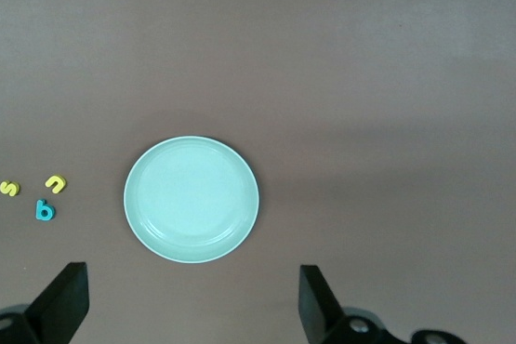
- Determine whether the blue plate at (191,193) is narrower than 300 mm. Return a boolean.
= True
- Give me the depth of the blue plate at (191,193). In millimetres, please. Leave out the unit.
= 549
